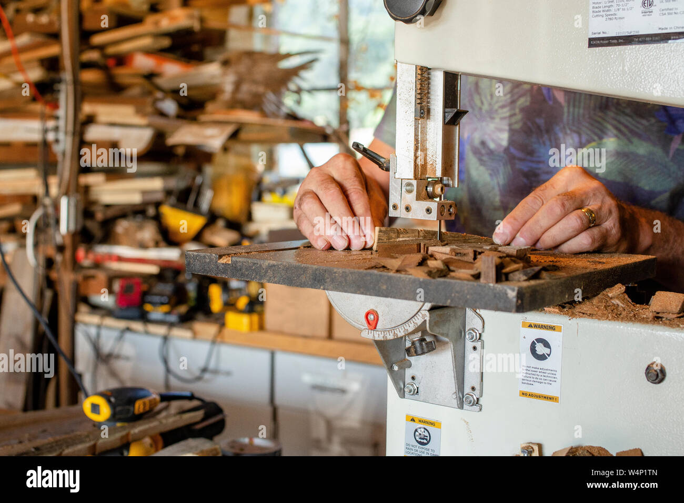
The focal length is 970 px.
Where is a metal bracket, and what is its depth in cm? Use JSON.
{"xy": [438, 359], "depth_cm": 94.2}
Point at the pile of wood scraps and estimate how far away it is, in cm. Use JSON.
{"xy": [455, 257], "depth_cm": 87.4}
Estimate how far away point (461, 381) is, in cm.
92.9
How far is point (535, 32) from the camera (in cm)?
87.9
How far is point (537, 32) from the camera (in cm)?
87.8
